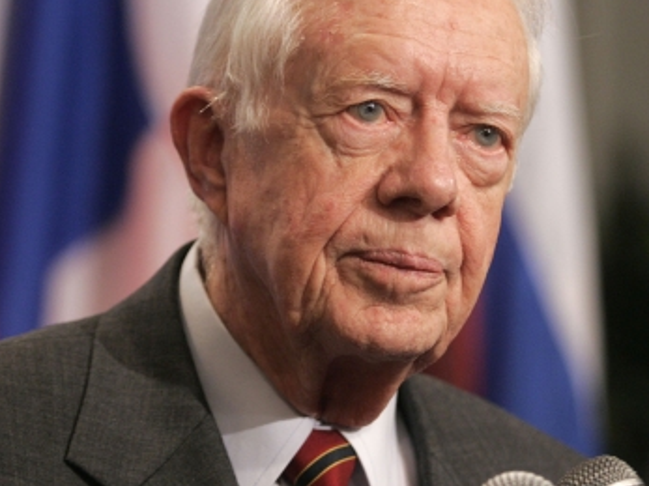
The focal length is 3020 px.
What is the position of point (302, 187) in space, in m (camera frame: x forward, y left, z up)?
(3.37, 0.03, 0.06)

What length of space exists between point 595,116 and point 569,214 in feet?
20.3

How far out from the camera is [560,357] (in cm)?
721

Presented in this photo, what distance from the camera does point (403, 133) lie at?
11.0ft

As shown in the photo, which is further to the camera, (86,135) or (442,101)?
(86,135)

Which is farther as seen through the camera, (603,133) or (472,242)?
(603,133)

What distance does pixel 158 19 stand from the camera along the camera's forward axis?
20.4ft

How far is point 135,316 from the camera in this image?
146 inches

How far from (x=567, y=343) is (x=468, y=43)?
3.90 metres

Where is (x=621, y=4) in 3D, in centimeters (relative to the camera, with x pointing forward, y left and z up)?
(1358, -134, 108)

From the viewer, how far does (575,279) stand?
728cm

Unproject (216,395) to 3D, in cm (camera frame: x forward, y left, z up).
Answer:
(360, 13, -18)

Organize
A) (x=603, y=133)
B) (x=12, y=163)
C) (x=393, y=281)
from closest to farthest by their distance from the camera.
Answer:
1. (x=393, y=281)
2. (x=12, y=163)
3. (x=603, y=133)

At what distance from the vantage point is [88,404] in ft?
11.3

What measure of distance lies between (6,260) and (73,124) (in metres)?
0.32

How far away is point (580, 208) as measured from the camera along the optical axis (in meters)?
7.43

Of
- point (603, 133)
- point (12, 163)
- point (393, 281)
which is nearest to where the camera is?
point (393, 281)

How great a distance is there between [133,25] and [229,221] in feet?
8.95

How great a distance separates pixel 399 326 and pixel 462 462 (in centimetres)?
57

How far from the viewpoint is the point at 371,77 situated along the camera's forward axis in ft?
10.9

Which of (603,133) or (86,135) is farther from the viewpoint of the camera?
(603,133)

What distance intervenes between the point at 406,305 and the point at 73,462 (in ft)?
1.33

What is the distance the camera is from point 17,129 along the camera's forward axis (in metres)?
6.01
